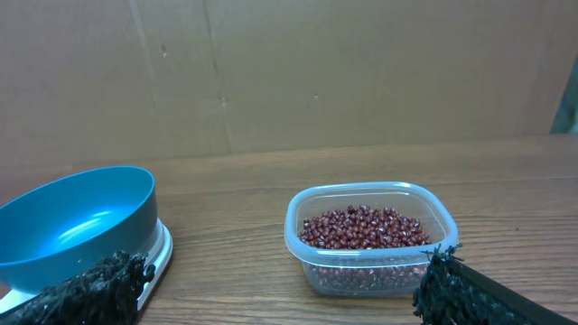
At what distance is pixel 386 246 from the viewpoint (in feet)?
0.938

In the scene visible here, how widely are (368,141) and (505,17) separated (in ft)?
1.050

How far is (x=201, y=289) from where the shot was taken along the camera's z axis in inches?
12.59

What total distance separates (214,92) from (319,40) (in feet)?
0.760

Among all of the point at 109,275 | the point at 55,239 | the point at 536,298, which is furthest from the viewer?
the point at 55,239

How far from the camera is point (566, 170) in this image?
46.6 centimetres

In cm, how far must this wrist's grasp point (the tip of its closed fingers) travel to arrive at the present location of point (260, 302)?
23.2

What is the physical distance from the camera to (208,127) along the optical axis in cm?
63.1

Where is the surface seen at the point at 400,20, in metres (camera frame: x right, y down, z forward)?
(0.205, -0.254, 0.524)

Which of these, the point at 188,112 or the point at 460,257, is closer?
the point at 460,257

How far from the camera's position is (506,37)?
0.525m

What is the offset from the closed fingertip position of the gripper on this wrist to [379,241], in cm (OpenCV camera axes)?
(9.3, 4.5, 19.5)

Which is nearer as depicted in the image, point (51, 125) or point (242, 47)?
point (242, 47)

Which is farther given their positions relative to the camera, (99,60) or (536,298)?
(99,60)

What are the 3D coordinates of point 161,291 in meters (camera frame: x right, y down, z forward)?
(-0.139, 0.144, 0.322)

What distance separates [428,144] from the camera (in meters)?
0.599

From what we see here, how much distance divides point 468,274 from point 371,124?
0.557 meters

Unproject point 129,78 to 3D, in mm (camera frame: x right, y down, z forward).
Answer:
(-322, -169, 597)

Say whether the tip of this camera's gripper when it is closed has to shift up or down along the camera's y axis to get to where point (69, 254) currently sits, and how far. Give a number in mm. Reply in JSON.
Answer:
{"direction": "down", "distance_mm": 44}

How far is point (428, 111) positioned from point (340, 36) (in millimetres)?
234

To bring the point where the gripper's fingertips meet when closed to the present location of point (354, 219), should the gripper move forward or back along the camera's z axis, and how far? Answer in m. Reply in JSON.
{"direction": "forward", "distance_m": 0.226}

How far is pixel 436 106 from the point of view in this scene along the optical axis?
1.918 ft

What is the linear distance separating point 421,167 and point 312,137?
0.733ft

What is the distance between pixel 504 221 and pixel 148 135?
25.98 inches

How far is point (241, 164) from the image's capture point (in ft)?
1.956

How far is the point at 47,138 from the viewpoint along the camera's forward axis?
0.663 m

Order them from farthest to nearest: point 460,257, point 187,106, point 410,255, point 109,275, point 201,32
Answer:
point 187,106, point 201,32, point 460,257, point 410,255, point 109,275
